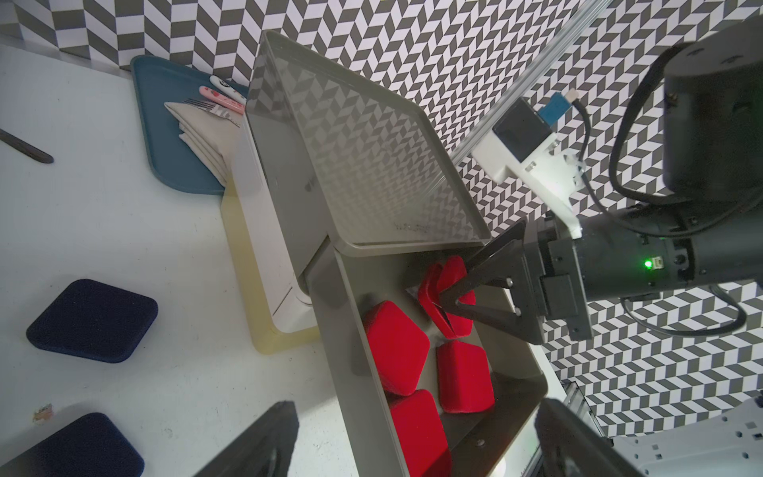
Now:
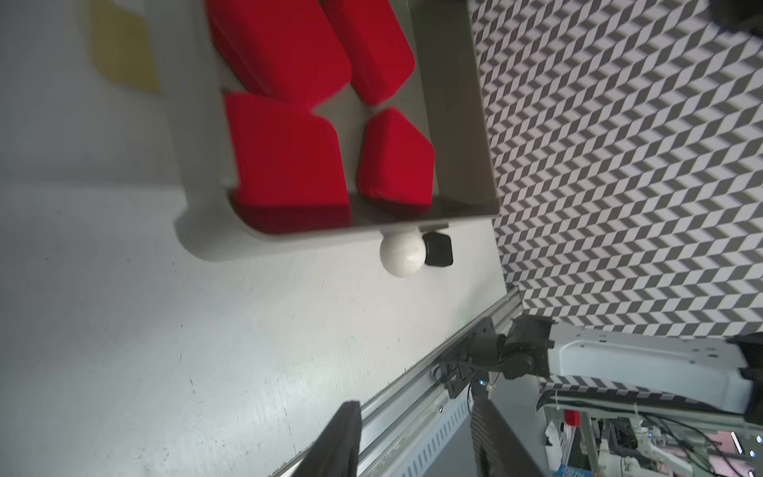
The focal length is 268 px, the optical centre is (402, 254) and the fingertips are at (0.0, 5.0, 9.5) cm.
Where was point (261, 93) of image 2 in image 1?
[397, 398]
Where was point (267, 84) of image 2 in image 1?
[398, 390]
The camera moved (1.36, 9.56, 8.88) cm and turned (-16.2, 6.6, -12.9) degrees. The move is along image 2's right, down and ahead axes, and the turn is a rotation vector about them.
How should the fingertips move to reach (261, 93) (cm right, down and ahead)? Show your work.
In image 1: (397, 398)
Lens distortion: small, but non-square pixels can throw off triangulation
Estimated depth ≈ 12.3 cm
Right of the camera ≈ -6.5 cm
Down from the camera ≈ -7.0 cm
From the fingertips = (right, down, depth) - fingertips = (-6.5, -7.0, 12.3) - (0.0, 5.0, 9.5) = (-6.5, -12.0, 2.8) cm
Would closing now pinch that exact spot? no
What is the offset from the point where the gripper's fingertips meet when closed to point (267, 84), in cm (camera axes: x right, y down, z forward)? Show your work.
In image 1: (398, 390)
Lens distortion: small, but non-square pixels can throw off triangulation
Estimated depth ≈ 11.9 cm
Right of the camera ≈ -6.1 cm
Down from the camera ≈ -7.1 cm
From the fingertips = (right, down, depth) - fingertips = (-6.1, -7.1, 11.9) - (0.0, 5.0, 9.5) = (-6.1, -12.1, 2.4) cm
Would closing now pinch that exact spot? no
